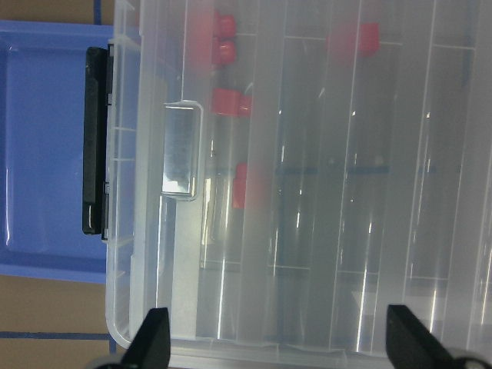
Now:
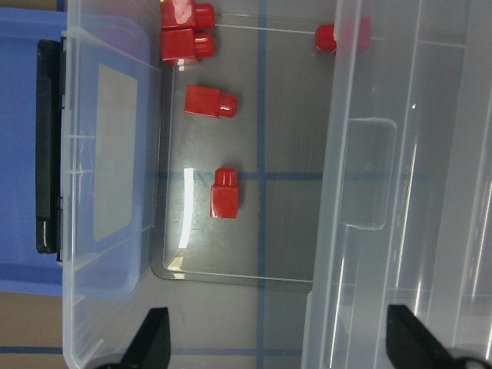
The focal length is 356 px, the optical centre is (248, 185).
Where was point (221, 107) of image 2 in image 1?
[241, 107]
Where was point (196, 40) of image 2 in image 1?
[221, 47]
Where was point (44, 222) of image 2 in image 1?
[89, 206]
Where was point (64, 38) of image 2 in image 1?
[111, 45]
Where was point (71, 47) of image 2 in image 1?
[118, 52]
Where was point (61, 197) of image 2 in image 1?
[106, 183]
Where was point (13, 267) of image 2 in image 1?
[52, 257]
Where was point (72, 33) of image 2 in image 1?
[119, 40]
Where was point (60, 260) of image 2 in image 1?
[104, 238]
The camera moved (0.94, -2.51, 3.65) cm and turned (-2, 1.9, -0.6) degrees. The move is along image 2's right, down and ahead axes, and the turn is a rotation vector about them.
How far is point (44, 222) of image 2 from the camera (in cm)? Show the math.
Match in image 1: (89, 206)
Lens distortion: small
Without the rotation = (89, 206) rotated by (2, -1.9, 0.6) degrees = (75, 192)
Shift in x = 75 - 44 = 31 px
Pixels from centre = 75 - 248 = -173 px
Depth = (focal length * move right - pixels from centre * move ahead) / shift = (356 * 0.94 - (-173) * 3.65) / 31 = (334.64 - (-631.45)) / 31 = 966.09 / 31 = 31.2 cm
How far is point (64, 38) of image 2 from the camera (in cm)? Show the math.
Match in image 1: (111, 45)
Lens distortion: small
Without the rotation = (111, 45) rotated by (2, -1.9, 0.6) degrees = (97, 27)
Shift in x = 97 - 64 = 33 px
Pixels from centre = 97 - 248 = -151 px
Depth = (focal length * move right - pixels from centre * move ahead) / shift = (356 * 0.94 - (-151) * 3.65) / 33 = (334.64 - (-551.15)) / 33 = 885.79 / 33 = 26.8 cm
